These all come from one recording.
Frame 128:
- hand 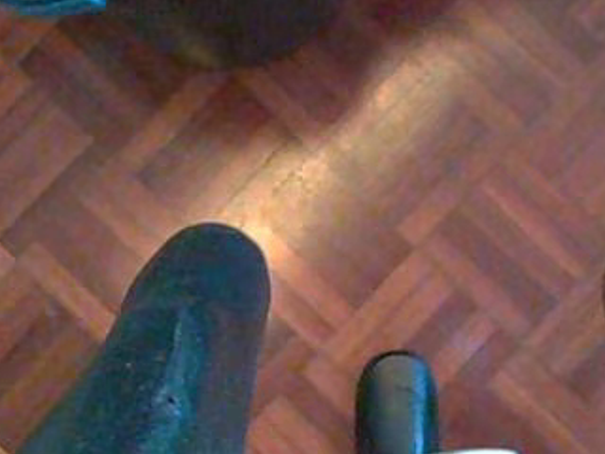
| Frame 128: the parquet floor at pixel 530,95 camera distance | 66.2 cm |
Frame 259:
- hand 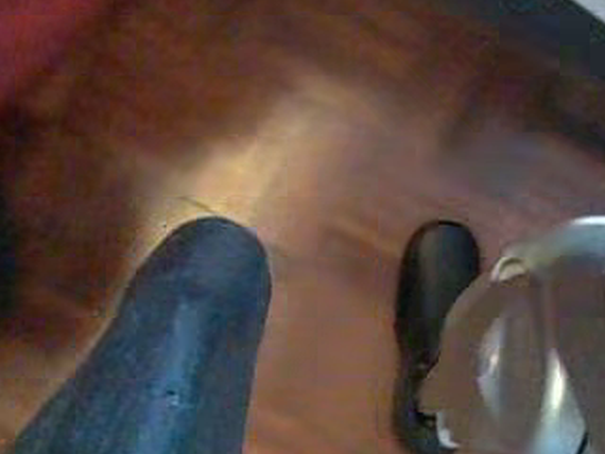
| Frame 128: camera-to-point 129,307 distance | 7.9 cm |
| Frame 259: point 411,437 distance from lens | 63.7 cm |
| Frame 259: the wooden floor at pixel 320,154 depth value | 66.2 cm |
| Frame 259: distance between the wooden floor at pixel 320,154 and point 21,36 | 24.8 cm |
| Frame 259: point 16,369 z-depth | 70.2 cm |
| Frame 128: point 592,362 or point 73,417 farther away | point 592,362 |
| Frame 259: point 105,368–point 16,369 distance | 68.4 cm |
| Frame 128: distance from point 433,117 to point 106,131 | 28.7 cm |
